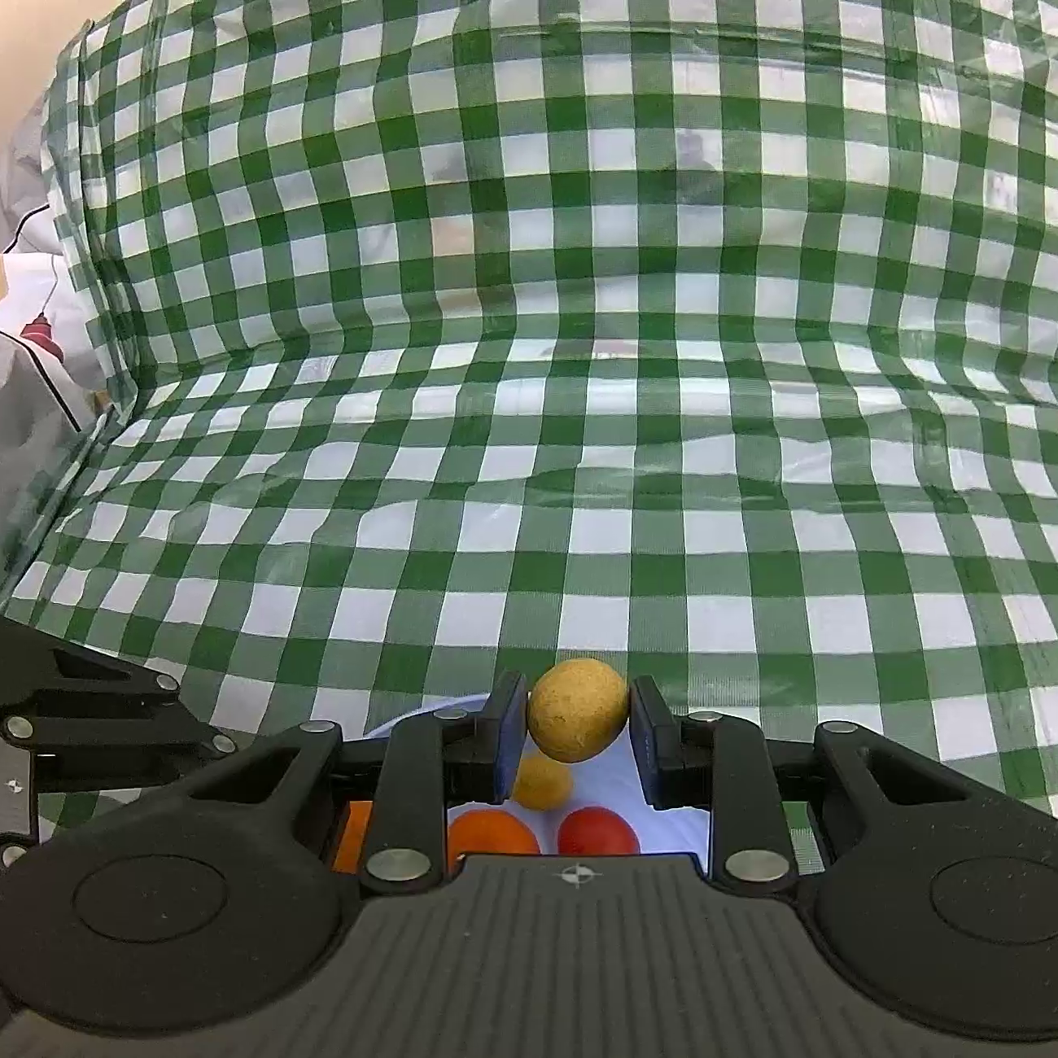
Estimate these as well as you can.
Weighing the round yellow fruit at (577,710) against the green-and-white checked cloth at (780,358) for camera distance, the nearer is the round yellow fruit.
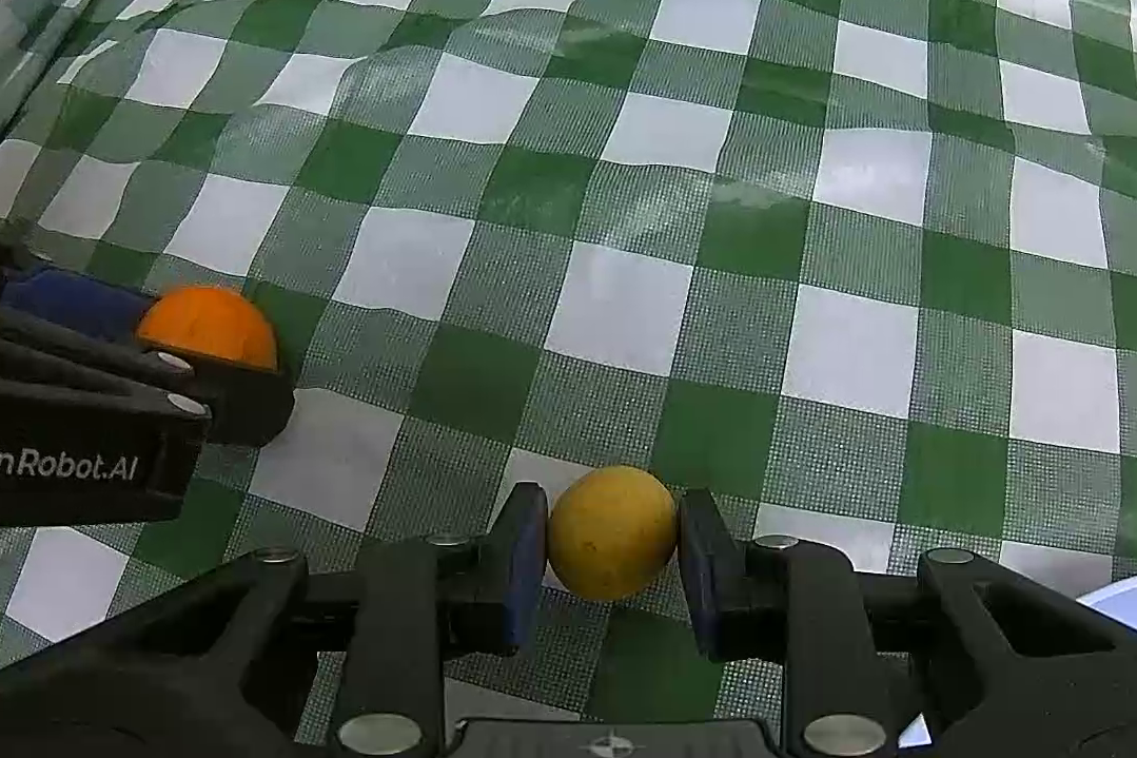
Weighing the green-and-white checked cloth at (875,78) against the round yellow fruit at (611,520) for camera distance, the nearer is the round yellow fruit.
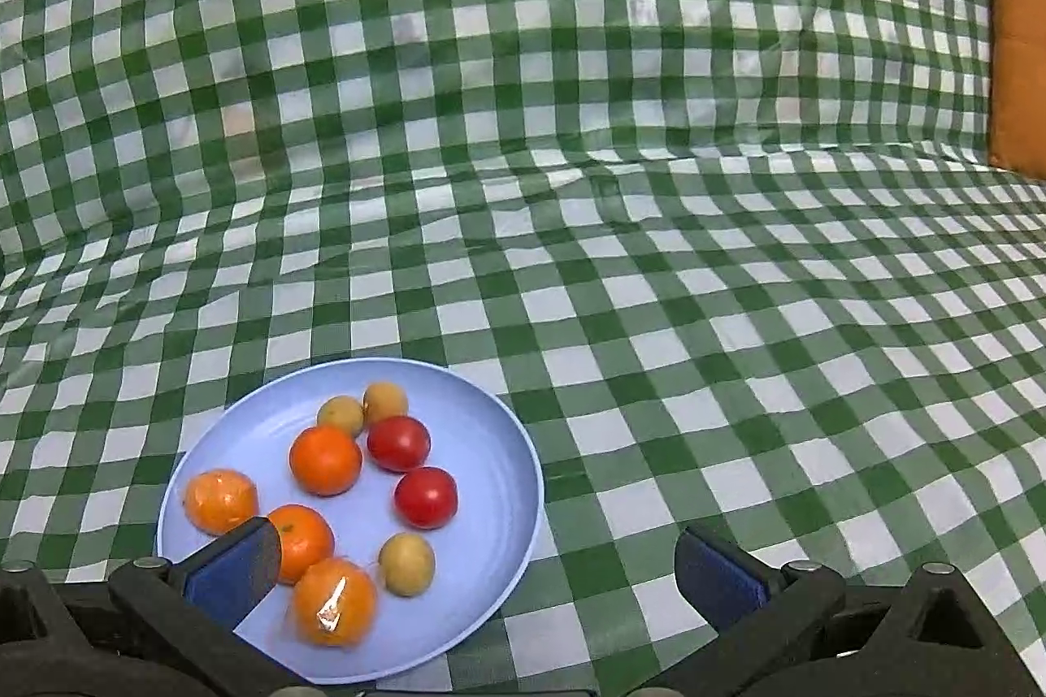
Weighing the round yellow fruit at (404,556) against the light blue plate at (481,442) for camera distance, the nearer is the round yellow fruit.
